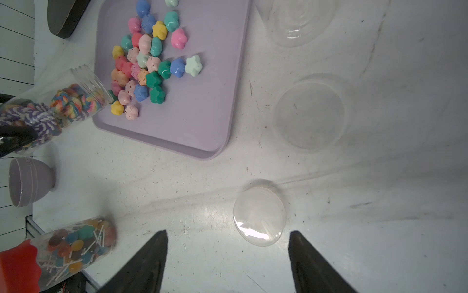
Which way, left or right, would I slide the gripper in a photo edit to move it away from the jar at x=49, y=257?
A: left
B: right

B

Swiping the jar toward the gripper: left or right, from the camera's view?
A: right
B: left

A

